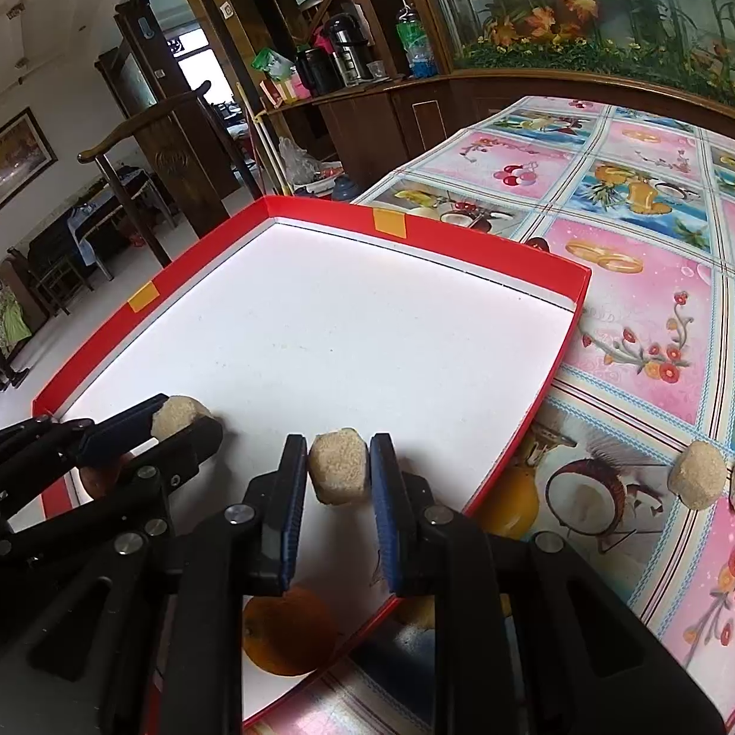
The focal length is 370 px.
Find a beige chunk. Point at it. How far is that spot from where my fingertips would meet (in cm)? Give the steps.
Where the fingertips would meet: at (338, 455), depth ~ 12.9 cm
Beige chunk: at (337, 454), depth ~ 12.1 cm
Forward = object depth - fingertip depth = 12.1 - 12.9 = -0.8 cm
Right of the fingertips ~ 0.0 cm
Down from the fingertips ~ -0.3 cm
Distance = sqrt(forward**2 + right**2 + down**2) = sqrt((-0.8)**2 + 0.0**2 + (-0.3)**2) = 0.9 cm
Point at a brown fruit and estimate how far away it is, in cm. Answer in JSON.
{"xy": [291, 634], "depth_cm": 8.4}
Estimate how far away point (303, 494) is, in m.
0.097
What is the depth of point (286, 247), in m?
0.273
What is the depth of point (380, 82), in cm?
117.9
